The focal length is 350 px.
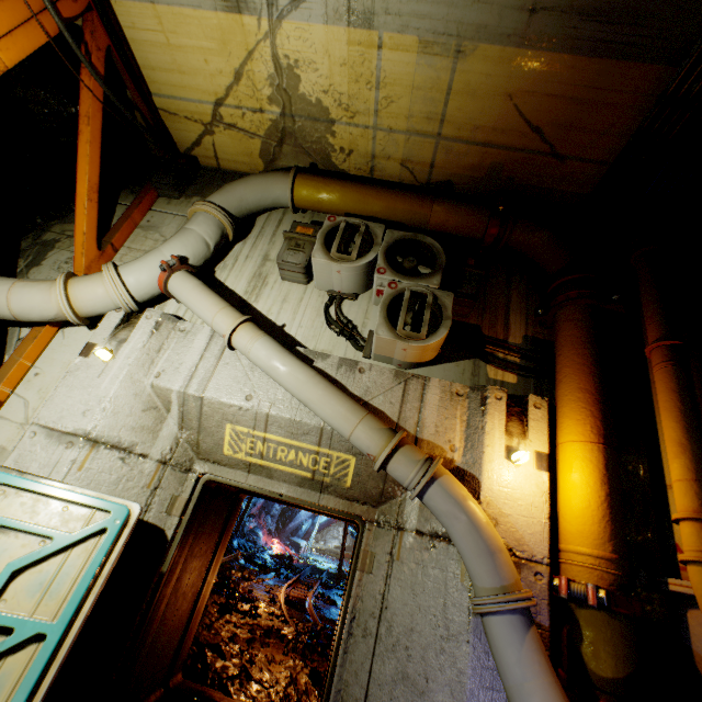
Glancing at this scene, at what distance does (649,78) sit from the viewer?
3680 millimetres

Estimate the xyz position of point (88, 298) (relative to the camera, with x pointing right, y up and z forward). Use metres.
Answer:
(-2.99, 0.59, 3.99)

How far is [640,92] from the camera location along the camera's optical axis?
3.80 meters

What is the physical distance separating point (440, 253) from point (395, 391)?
1.85 meters

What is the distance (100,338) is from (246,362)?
1698mm

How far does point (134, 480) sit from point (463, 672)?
3.46 meters

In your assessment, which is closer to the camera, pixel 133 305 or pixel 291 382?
pixel 291 382

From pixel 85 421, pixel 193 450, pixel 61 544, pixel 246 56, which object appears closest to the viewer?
pixel 61 544

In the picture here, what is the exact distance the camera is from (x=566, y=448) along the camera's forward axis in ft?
11.1

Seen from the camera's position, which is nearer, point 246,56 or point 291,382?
point 291,382

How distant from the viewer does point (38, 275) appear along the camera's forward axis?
16.4 ft

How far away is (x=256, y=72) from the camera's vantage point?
4578mm

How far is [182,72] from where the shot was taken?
481 centimetres

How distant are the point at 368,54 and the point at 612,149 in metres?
3.19

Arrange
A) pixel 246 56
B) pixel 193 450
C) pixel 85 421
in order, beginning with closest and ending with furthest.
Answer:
pixel 85 421, pixel 193 450, pixel 246 56

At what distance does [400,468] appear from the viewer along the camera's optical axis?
10.4 ft

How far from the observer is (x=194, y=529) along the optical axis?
4.10 m

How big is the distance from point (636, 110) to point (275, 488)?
19.2 ft

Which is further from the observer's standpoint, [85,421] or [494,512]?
[85,421]

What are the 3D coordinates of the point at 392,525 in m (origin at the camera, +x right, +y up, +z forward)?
(0.43, -1.81, 3.63)

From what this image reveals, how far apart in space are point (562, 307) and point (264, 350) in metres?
3.48

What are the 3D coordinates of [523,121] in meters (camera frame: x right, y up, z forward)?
(2.12, 2.82, 4.30)

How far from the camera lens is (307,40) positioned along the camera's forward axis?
13.5 ft
